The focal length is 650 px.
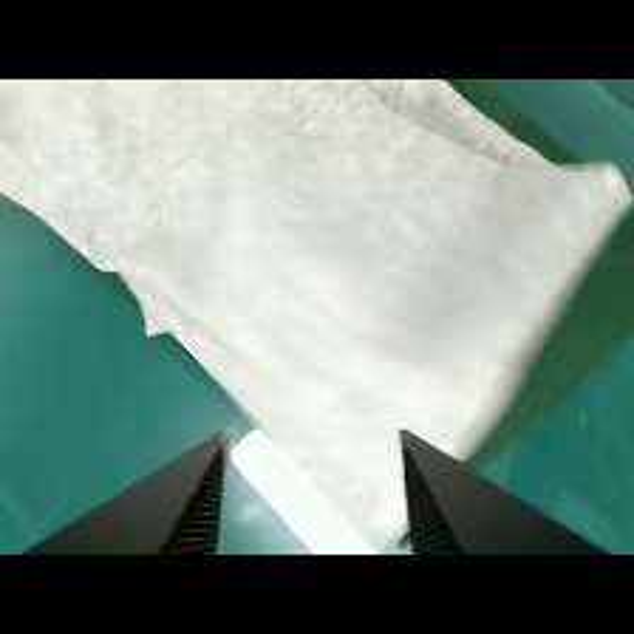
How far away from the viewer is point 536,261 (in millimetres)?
349

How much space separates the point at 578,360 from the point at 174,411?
0.230 metres

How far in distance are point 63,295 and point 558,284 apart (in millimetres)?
293

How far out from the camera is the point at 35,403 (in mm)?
423

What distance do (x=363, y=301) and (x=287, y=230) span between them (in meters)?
0.061

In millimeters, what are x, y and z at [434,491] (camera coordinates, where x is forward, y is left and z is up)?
(128, -31, -27)

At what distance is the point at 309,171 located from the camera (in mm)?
375

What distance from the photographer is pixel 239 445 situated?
387 millimetres

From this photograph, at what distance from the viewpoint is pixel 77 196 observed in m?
0.413

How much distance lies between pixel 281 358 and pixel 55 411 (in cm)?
15.5

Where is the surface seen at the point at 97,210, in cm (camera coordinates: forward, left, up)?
(41.0, 11.2, 8.9)

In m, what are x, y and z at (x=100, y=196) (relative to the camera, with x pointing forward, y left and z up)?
(0.408, 0.110, 0.098)

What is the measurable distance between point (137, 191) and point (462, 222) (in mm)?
195

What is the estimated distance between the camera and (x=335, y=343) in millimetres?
368

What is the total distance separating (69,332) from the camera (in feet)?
1.354

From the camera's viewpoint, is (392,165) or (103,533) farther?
(392,165)

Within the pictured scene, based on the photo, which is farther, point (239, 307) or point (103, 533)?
point (239, 307)

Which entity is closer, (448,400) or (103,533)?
(103,533)

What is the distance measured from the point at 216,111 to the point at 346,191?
0.091 meters

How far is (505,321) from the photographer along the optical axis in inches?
13.89

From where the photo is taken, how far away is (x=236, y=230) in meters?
0.381
